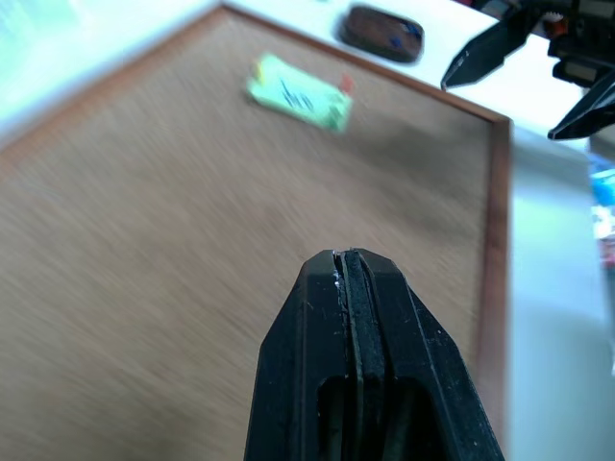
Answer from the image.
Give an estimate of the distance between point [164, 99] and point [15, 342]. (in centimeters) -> Around 18.3 centimeters.
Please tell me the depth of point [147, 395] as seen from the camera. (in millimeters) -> The camera is 152 millimeters from point [147, 395].
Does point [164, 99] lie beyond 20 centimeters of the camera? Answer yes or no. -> yes
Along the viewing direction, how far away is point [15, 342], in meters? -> About 0.155 meters from the camera.
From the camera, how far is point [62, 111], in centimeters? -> I'd estimate 24.1 centimeters.
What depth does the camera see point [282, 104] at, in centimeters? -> I'd say 29.0 centimeters.
